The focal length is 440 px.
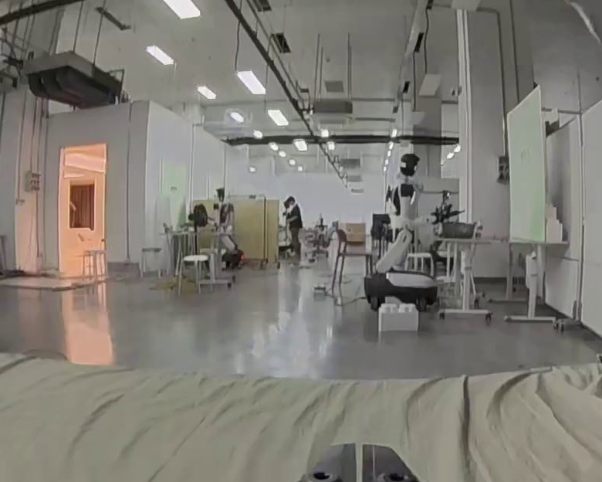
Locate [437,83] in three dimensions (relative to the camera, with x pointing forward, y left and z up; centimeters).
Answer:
(691.3, -225.2, 270.6)

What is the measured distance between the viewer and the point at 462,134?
5.925 meters

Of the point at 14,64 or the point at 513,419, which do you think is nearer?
the point at 513,419

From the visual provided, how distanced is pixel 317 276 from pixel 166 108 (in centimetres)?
407.1

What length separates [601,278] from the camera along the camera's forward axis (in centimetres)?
258.4

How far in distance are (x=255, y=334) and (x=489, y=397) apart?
2.881m

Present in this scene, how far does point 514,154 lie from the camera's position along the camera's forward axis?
13.470 feet

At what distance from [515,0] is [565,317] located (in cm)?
488.8

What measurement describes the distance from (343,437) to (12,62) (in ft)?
26.032

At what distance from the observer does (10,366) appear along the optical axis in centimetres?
97.9

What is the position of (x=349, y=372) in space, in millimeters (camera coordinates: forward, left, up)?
(2511, -277, -781)

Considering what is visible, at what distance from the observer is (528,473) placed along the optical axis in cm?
50.2

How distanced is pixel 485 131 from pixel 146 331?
4.914 m

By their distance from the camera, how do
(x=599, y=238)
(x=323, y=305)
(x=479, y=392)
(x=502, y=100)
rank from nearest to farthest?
(x=479, y=392)
(x=599, y=238)
(x=323, y=305)
(x=502, y=100)

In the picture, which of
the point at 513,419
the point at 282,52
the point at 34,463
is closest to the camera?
the point at 34,463

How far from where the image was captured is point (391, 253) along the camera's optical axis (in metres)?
4.135

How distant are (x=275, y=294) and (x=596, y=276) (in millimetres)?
3671

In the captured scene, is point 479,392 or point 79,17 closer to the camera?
point 479,392

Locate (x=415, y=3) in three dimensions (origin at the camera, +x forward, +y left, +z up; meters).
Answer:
(6.330, -1.753, 3.905)

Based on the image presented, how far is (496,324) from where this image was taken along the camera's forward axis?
11.195ft

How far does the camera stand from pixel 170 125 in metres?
7.558

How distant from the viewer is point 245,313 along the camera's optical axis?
14.323 feet

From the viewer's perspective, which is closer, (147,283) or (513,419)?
(513,419)
